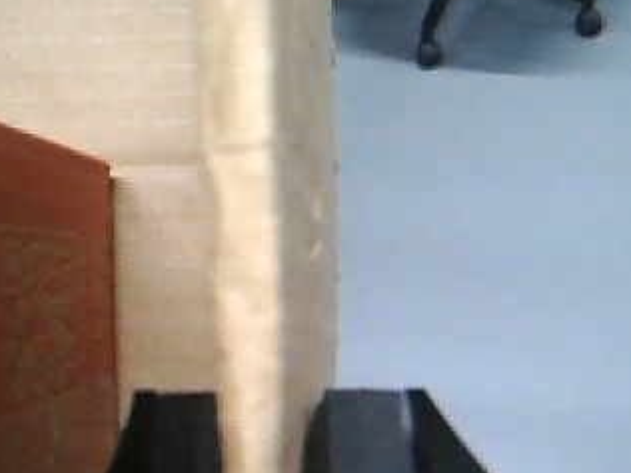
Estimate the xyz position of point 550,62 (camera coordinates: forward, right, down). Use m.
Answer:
(1.762, 0.415, -0.310)

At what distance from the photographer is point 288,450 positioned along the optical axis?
0.333ft

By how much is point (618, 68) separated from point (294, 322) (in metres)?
1.741

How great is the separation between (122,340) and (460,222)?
4.273ft

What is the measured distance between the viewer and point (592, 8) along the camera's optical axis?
1.787 m

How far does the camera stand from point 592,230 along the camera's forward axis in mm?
1517

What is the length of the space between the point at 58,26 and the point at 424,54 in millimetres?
1532

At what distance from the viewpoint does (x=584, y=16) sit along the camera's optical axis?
1780mm

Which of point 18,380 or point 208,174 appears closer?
point 208,174

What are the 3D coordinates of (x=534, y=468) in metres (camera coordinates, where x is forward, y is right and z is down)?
(1.300, 0.279, 0.297)

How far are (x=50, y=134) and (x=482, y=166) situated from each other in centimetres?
138.7

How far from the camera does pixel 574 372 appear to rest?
1.369 m

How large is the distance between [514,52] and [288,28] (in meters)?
1.742

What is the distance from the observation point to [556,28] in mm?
1823

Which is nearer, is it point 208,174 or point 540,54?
point 208,174

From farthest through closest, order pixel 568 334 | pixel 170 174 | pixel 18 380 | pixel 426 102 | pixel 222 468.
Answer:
pixel 426 102 → pixel 568 334 → pixel 170 174 → pixel 18 380 → pixel 222 468

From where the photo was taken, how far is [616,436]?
1314mm

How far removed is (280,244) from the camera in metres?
0.108

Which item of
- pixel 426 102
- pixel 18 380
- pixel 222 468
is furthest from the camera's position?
pixel 426 102

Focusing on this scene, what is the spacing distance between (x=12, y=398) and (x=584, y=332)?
127.5cm

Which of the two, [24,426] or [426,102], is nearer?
[24,426]

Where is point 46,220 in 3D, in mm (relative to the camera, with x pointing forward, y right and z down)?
(234, -64, -4)

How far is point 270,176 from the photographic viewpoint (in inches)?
4.22
